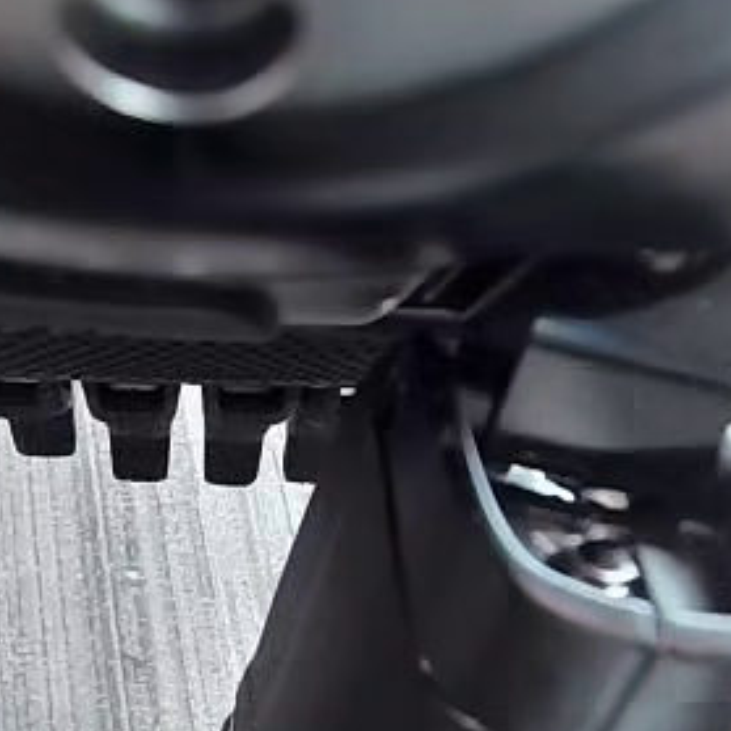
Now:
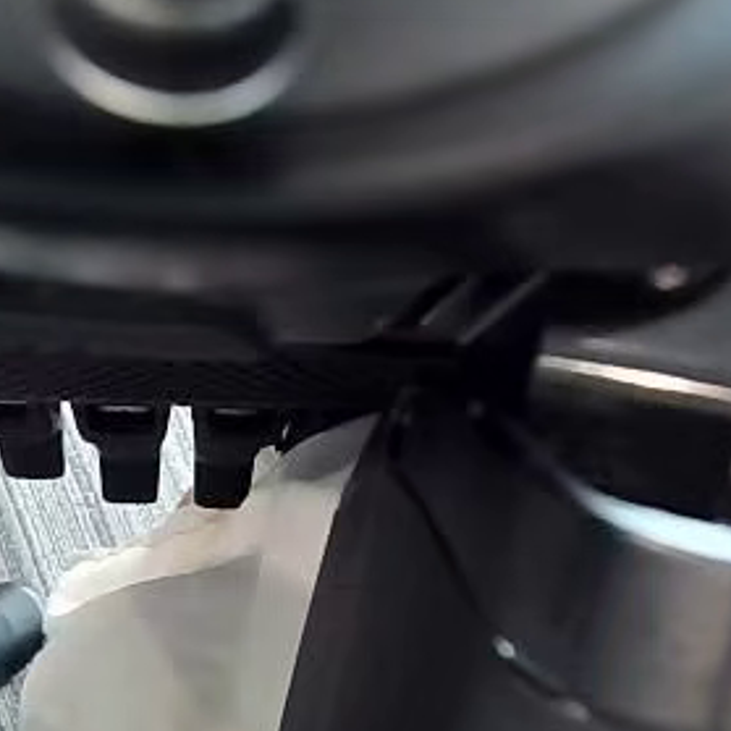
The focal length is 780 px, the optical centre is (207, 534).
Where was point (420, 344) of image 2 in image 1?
on the gripper
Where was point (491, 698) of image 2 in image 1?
on the gripper
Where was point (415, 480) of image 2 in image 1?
on the gripper
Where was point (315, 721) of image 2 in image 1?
on the gripper
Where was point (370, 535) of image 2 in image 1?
on the gripper
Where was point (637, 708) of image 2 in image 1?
moved
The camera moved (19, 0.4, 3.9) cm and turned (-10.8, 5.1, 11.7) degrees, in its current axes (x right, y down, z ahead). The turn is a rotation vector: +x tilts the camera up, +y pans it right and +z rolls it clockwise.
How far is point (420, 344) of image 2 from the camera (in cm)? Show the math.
Same point in image 1: it moves with the camera, so can't triangulate
Depth by eye ≈ 6.2 cm
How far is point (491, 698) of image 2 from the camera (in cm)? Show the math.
Same point in image 1: it moves with the camera, so can't triangulate
Depth by eye ≈ 4.8 cm
